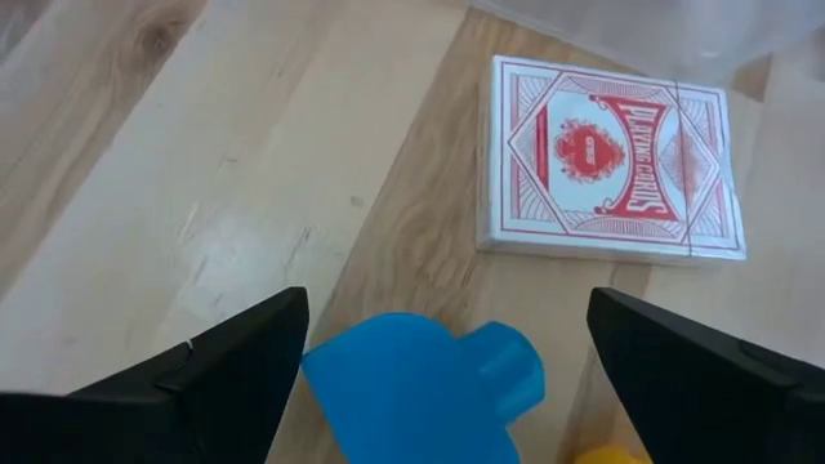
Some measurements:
side offset from the fingertips to the pink-and-white playing-card box at (606,182) (cm; positive means right):
+5.4
fingertip approach distance the pink-and-white playing-card box at (606,182) (cm):
4.0
